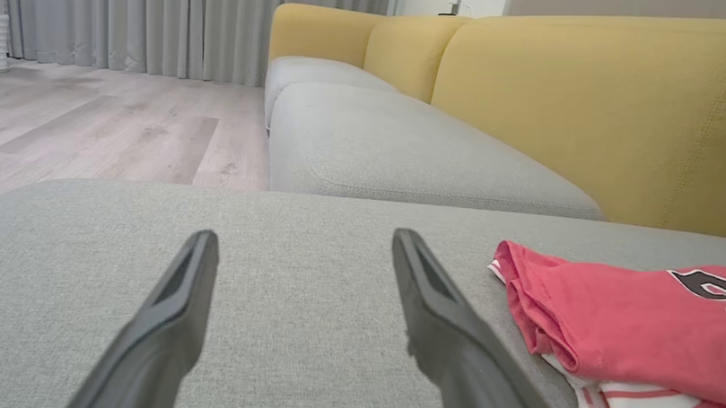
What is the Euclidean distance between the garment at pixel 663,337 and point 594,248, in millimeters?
Point 594,248 lies at a distance from the garment at pixel 663,337 of about 208 millimeters.
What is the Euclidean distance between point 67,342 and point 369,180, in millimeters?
Point 369,180 lies at a distance from point 67,342 of about 521 millimeters.
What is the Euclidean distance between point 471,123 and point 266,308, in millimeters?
Point 266,308 lies at a distance from point 471,123 of about 1238 millimeters.
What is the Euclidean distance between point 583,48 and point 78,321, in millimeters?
Point 78,321 lies at a distance from point 583,48 of about 1071 millimeters.
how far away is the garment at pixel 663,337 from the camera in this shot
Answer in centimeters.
Along the camera's viewing axis, the garment at pixel 663,337 is 27.8 centimeters out.
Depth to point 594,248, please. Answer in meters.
Looking through the camera, point 594,248 is about 0.476 meters away.
